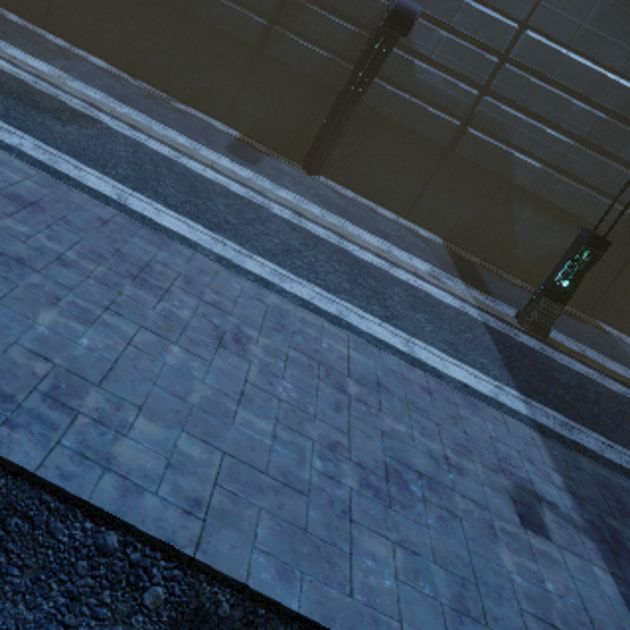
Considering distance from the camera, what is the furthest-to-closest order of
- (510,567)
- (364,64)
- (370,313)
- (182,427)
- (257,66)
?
(257,66) > (364,64) > (370,313) > (510,567) > (182,427)

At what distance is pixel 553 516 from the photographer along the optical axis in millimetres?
7952

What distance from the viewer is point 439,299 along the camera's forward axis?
521 inches

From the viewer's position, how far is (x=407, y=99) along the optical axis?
17046mm

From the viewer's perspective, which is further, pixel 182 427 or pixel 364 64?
pixel 364 64

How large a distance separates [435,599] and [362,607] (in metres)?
0.82

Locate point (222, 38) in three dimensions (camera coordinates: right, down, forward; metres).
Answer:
(-2.62, -7.81, 16.69)

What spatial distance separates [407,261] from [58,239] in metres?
9.04

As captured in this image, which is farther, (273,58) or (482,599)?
(273,58)

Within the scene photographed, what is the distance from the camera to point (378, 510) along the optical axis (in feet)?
20.5

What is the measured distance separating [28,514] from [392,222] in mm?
14102

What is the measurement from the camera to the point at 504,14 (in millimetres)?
16470

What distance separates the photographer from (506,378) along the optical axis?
11188 millimetres

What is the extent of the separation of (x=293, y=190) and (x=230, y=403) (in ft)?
31.0

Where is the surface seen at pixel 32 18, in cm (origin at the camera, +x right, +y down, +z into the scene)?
(-822, -862, 1660)

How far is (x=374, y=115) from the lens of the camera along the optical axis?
1745 centimetres

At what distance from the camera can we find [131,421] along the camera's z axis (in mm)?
5383

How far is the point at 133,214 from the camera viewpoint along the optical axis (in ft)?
29.5

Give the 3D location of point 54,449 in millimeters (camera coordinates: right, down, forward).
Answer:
(-1951, 971, 4688)

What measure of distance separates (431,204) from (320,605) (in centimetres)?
1489

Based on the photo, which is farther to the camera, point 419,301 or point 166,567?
point 419,301

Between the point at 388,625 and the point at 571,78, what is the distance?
51.3ft

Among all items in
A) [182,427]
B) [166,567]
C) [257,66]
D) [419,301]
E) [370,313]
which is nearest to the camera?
[166,567]
